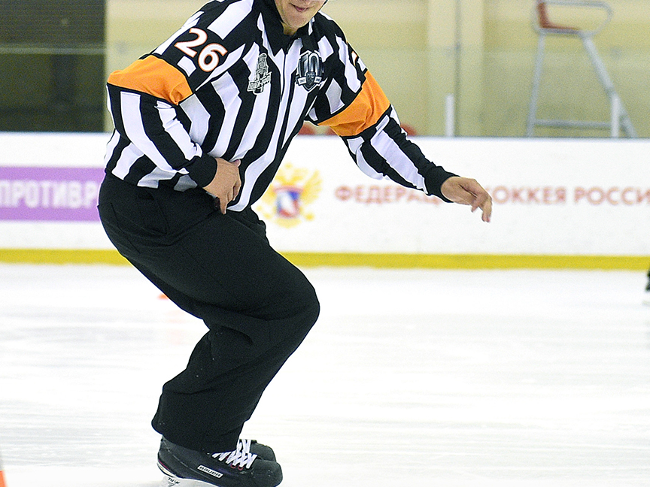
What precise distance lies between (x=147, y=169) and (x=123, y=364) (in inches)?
163

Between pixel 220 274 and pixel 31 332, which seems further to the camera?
pixel 31 332

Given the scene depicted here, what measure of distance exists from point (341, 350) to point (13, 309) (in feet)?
10.1

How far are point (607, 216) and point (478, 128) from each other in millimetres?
1387

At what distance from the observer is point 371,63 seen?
19942 mm

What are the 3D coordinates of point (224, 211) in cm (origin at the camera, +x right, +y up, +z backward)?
(-19, 6, -474)

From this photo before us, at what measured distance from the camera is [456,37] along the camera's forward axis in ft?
78.4

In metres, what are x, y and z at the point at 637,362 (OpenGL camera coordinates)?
(1.20, -0.46, -9.37)

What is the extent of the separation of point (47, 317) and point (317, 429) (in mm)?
5299

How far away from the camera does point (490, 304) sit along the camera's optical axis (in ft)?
44.3

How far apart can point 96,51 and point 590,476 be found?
1495 cm

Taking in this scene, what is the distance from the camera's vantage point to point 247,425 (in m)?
6.72

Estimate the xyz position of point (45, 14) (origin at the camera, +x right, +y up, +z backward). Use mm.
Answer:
(-2803, 2297, -24461)

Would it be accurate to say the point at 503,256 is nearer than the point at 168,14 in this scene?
Yes

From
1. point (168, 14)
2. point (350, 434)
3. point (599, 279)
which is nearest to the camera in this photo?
point (350, 434)

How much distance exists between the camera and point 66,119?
71.8 ft

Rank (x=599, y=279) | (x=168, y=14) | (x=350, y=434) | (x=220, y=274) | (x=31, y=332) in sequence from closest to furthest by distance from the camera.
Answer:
(x=220, y=274) < (x=350, y=434) < (x=31, y=332) < (x=599, y=279) < (x=168, y=14)

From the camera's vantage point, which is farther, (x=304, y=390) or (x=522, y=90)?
(x=522, y=90)

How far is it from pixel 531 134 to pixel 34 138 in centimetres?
380

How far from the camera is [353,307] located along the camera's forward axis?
1307cm

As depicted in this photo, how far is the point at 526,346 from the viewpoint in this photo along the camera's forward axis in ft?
33.7

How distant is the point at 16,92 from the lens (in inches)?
816

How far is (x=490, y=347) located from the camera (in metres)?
10.1
